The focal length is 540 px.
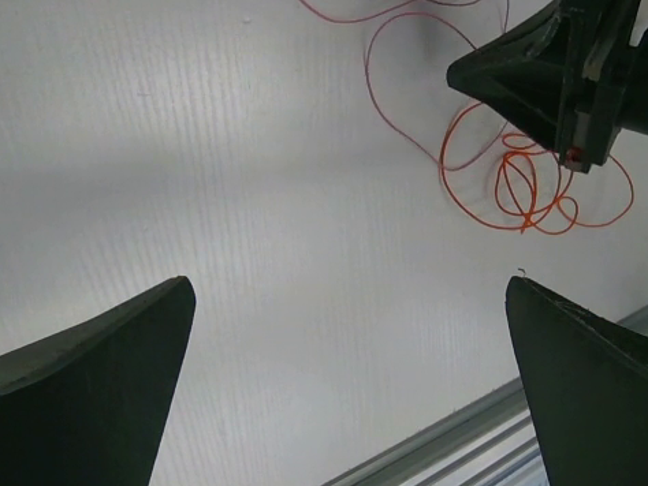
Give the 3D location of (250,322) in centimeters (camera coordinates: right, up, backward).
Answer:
(-4.2, -4.6, -31.5)

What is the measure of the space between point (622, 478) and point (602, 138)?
19.5 cm

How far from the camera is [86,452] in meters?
0.095

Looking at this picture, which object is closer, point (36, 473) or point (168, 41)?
point (36, 473)

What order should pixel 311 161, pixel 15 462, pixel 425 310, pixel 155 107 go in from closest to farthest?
pixel 15 462, pixel 155 107, pixel 311 161, pixel 425 310

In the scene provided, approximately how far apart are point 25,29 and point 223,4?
8.6 centimetres

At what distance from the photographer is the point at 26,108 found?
0.229 meters

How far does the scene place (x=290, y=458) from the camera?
35.9 cm

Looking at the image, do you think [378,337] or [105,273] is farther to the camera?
[378,337]

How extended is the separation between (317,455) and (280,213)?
176 mm

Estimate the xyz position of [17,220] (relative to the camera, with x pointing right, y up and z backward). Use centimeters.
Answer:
(-13.4, 1.0, -24.0)

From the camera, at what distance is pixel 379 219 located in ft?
1.121

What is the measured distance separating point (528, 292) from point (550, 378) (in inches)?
0.91

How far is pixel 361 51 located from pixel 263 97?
66mm

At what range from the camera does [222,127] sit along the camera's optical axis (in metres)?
0.274

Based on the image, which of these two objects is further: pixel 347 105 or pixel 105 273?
pixel 347 105

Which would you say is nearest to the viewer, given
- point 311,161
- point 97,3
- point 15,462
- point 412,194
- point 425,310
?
point 15,462

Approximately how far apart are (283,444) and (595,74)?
0.922 ft

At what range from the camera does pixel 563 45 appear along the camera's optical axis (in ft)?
0.765

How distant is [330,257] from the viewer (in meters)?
0.330

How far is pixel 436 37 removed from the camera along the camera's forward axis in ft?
1.068

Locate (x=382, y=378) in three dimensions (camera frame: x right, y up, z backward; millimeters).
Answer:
(42, -96, -383)

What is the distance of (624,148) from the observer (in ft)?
1.511
